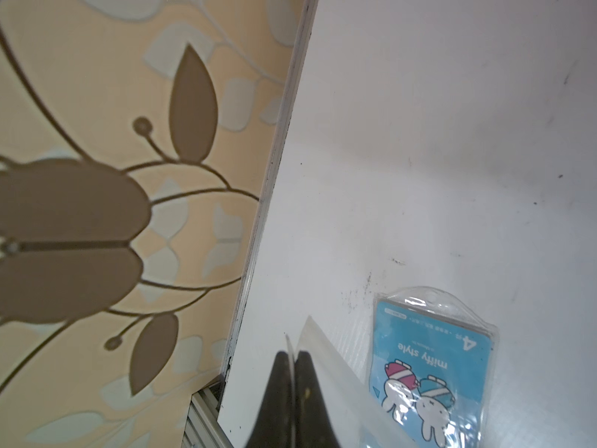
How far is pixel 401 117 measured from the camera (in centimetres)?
21.7

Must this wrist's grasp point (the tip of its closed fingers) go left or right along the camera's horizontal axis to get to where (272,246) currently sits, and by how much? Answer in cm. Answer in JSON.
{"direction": "left", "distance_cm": 3.1}

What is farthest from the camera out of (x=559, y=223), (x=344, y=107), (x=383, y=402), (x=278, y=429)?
(x=344, y=107)

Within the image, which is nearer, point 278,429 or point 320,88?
point 278,429

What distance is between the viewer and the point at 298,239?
287 millimetres

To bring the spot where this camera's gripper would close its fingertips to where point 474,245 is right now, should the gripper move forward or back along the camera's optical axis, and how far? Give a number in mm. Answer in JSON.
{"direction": "forward", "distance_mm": 88}

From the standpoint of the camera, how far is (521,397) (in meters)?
0.165

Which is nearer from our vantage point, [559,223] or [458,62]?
[559,223]

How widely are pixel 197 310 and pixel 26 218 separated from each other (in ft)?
0.673

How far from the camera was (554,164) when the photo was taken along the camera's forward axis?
6.22 inches

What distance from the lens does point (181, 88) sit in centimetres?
24.0

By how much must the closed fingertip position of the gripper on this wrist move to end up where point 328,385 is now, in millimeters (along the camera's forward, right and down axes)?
(161, 33, 105)

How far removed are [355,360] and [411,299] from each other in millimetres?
81

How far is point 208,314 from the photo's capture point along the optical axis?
1.180 ft

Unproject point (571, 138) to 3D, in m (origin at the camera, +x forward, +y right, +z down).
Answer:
(0.154, 0.165, -0.048)

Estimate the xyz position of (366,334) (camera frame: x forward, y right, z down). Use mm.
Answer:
(232, 63, 95)

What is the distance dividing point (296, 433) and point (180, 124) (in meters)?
0.262

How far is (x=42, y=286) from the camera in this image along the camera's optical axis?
20.8cm

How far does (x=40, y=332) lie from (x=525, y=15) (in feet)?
1.449

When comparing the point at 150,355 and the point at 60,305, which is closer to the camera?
the point at 60,305

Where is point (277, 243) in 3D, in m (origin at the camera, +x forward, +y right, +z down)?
(0.307, -0.026, 0.023)

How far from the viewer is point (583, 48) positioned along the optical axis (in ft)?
0.496

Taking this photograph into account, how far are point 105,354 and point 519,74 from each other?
434 mm

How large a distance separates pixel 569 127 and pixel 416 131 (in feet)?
0.286

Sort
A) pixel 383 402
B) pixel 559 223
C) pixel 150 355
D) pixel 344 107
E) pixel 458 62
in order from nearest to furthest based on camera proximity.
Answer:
pixel 559 223 < pixel 458 62 < pixel 383 402 < pixel 344 107 < pixel 150 355

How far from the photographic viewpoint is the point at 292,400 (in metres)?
0.075

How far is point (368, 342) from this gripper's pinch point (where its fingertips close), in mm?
159
